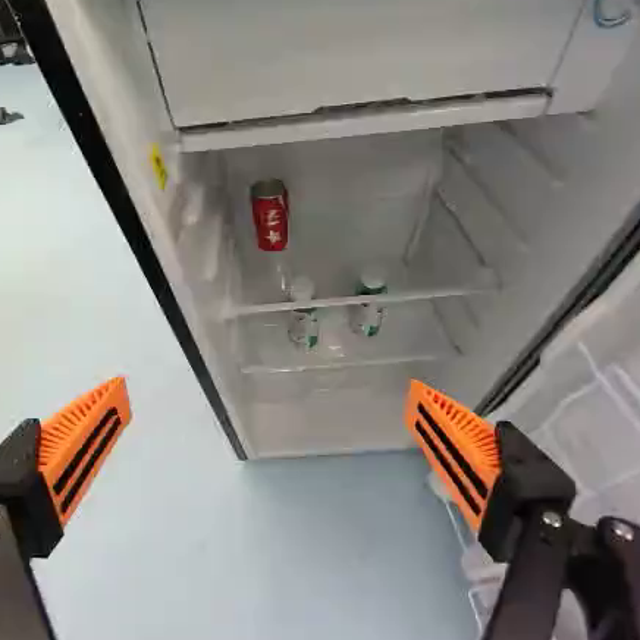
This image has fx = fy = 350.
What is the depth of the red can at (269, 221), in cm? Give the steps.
True size ≈ 11.1 cm
Endpoints: (269, 179), (269, 251)
Size in pixels = 251 - 179 = 72 px
Depth = focal length * true size / size in pixels = 350 * 11.1 / 72 = 54.0 cm
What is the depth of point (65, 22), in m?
0.190
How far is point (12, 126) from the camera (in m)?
2.160
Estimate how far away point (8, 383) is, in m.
0.905
